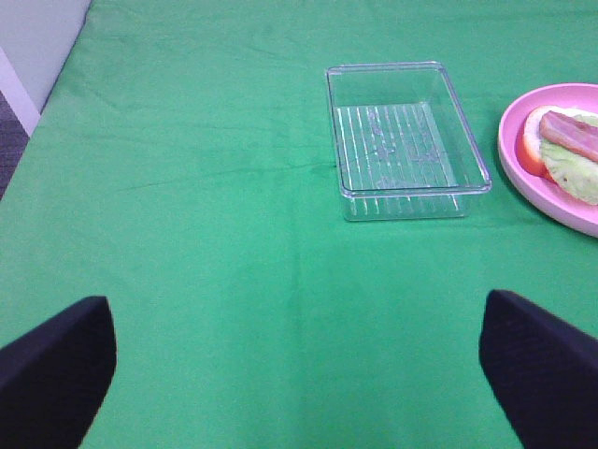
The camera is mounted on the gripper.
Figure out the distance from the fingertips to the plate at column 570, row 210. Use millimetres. 386 mm from the fingertips.
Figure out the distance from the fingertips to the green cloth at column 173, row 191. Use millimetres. 376 mm from the fingertips.
